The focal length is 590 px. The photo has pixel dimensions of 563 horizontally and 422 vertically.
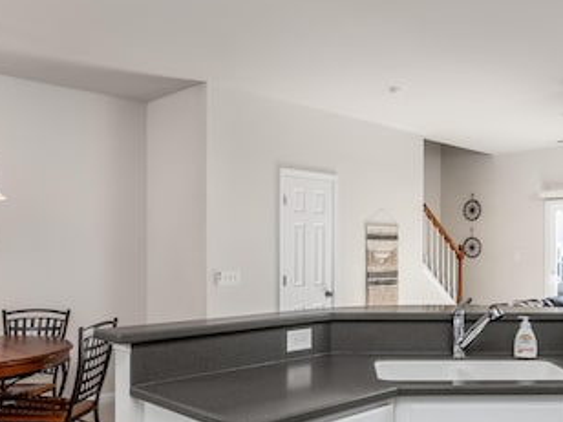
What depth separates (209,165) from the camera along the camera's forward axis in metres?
5.09

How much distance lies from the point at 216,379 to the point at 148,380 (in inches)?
9.0

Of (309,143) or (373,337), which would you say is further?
(309,143)

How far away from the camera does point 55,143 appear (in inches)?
212

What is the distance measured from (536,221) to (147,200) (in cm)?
504

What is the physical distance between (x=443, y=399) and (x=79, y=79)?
4280 mm

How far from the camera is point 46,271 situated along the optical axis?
207 inches

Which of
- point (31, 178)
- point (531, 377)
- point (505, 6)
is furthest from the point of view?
point (31, 178)

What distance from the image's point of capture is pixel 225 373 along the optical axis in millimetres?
2216

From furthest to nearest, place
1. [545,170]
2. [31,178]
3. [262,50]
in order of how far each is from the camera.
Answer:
1. [545,170]
2. [31,178]
3. [262,50]

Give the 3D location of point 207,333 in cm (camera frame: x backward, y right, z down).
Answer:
(-221, -27, 46)

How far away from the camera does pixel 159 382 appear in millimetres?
2074

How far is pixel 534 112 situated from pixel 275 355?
175 inches

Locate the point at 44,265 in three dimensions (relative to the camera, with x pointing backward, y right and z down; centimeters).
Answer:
(-526, -195, 48)

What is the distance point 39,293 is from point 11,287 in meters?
0.21

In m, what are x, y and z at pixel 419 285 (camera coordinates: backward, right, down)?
(-6.77, 1.64, 0.89)

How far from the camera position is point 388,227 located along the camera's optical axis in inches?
255

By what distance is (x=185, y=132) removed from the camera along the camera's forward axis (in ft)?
17.5

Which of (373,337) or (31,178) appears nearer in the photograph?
(373,337)

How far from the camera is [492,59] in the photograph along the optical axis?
422 cm

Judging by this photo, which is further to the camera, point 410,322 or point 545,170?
point 545,170

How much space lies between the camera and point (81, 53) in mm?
4500

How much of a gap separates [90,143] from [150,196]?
67 centimetres
